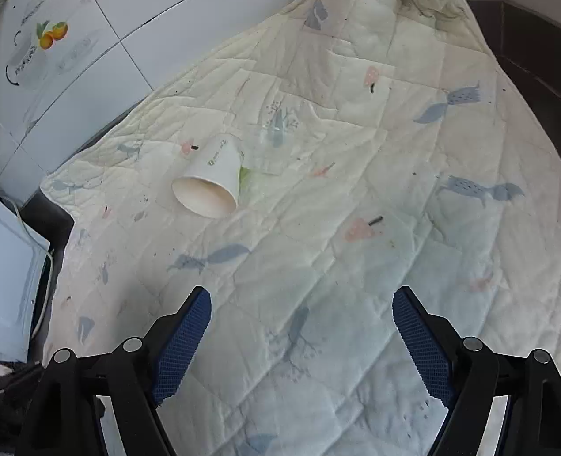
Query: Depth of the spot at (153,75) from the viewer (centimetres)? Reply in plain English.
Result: The z-distance from the camera to the spot at (153,75) is 33.4 centimetres.
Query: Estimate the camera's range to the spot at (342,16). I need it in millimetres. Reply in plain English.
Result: The range from the camera to the spot at (342,16) is 205 millimetres.
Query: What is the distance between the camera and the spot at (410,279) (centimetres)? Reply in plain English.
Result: The spot at (410,279) appears at a camera distance of 19.3 centimetres.
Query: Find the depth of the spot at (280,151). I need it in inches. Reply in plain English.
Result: The camera is separated from the spot at (280,151) by 12.7 inches.
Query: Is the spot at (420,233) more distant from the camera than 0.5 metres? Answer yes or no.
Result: No.
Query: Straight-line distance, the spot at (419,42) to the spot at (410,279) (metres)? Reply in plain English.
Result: The segment joining the spot at (419,42) and the spot at (410,279) has a length of 0.261 metres.
